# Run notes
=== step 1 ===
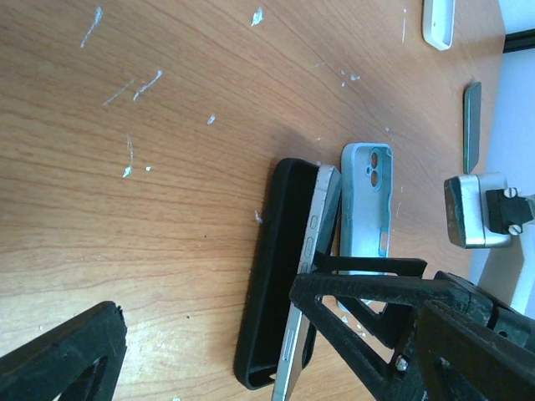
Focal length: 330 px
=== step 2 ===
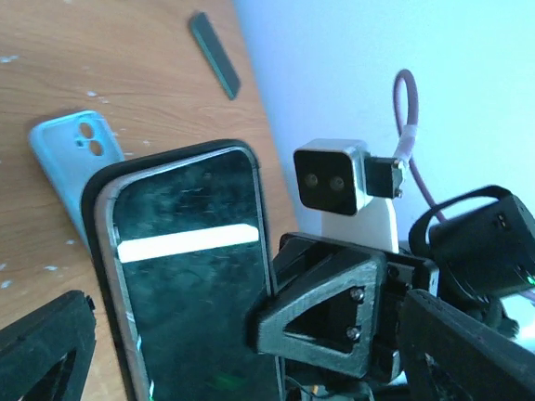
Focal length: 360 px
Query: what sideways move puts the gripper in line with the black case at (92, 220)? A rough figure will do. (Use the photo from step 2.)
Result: About 5 centimetres to the left, I think.
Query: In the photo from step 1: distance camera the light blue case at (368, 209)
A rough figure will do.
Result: Maybe 31 centimetres.
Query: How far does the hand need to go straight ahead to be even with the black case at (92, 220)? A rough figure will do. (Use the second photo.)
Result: Looks like 3 centimetres.
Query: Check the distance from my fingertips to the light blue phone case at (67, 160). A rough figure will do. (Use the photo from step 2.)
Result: 25 centimetres from the fingertips.
